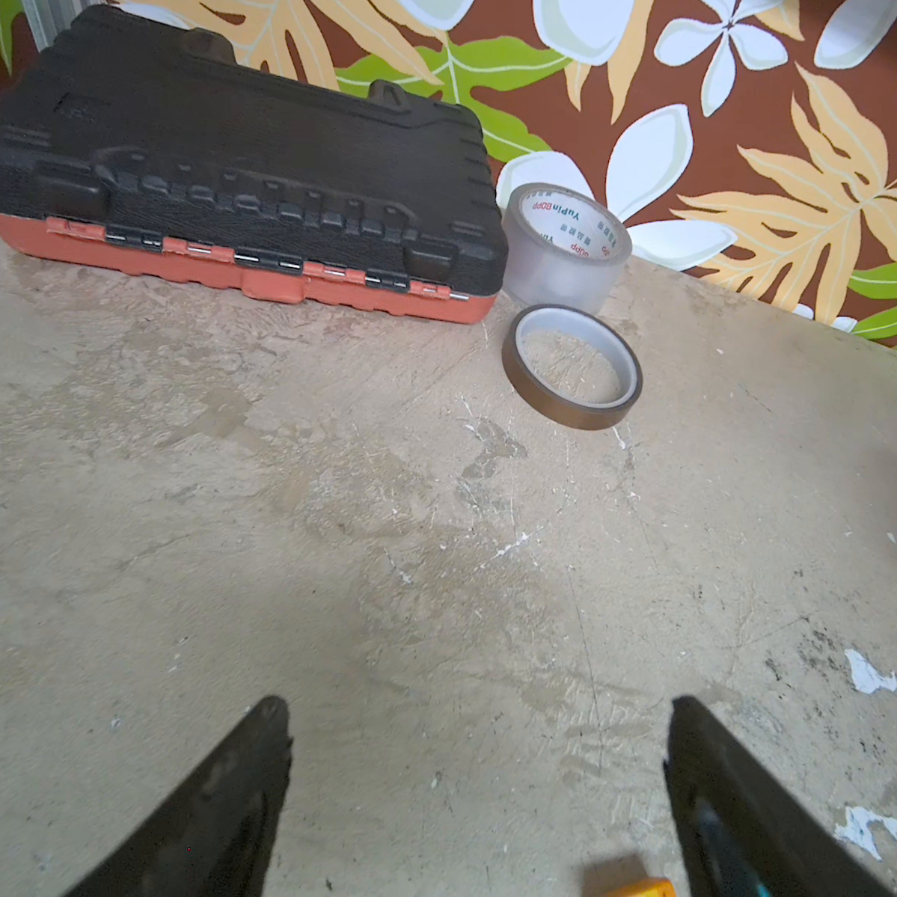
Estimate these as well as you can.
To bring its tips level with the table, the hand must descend 109 millimeters.
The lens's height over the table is 210 millimeters.
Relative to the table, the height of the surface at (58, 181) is 50 millimeters.
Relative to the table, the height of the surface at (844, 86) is 149 millimeters.
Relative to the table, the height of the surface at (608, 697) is 0 millimeters.
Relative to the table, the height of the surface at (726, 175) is 68 millimeters.
